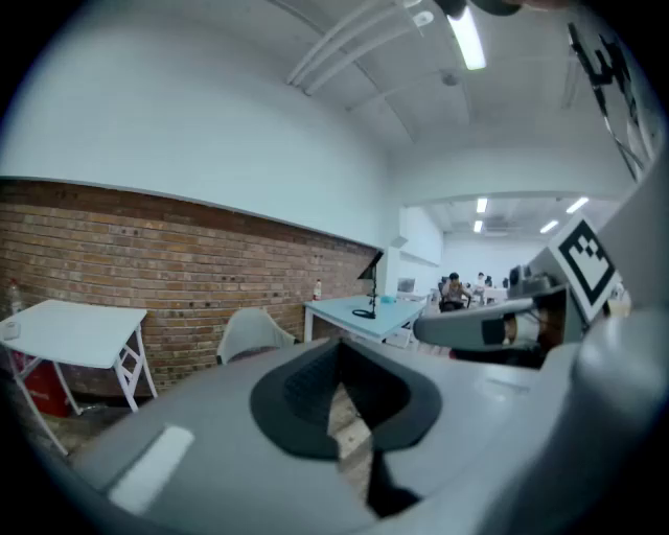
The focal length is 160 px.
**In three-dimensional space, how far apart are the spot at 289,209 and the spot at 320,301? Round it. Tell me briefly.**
distance from the spot at 289,209 to the spot at 320,301 is roughly 3 ft

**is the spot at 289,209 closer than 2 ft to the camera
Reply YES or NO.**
NO.

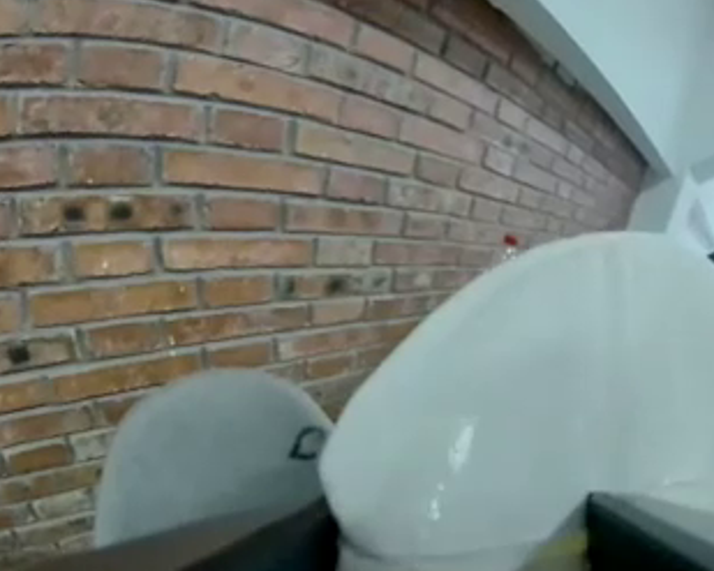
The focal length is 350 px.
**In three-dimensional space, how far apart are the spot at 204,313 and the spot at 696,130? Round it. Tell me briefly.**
distance from the spot at 204,313 to the spot at 696,130 is roughly 6 ft

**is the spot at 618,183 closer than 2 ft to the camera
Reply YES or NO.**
NO.

